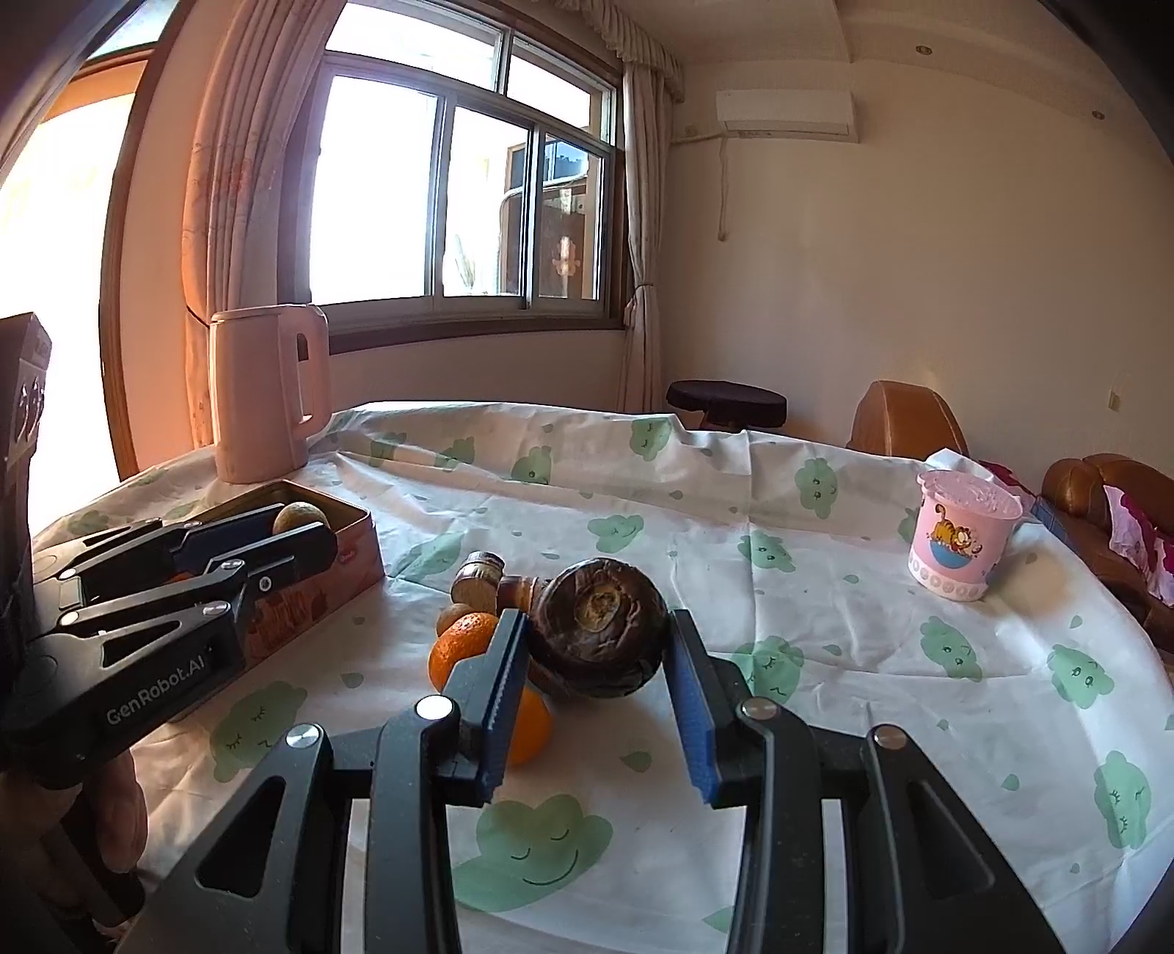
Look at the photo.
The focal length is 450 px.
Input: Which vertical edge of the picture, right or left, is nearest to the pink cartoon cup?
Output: Right
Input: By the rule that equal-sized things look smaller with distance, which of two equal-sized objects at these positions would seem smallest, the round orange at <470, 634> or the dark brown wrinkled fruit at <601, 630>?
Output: The round orange
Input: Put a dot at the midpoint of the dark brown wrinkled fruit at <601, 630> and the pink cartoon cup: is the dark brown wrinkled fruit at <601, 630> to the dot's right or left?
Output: Left
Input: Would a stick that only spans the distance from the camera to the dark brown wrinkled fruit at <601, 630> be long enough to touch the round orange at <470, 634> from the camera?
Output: No
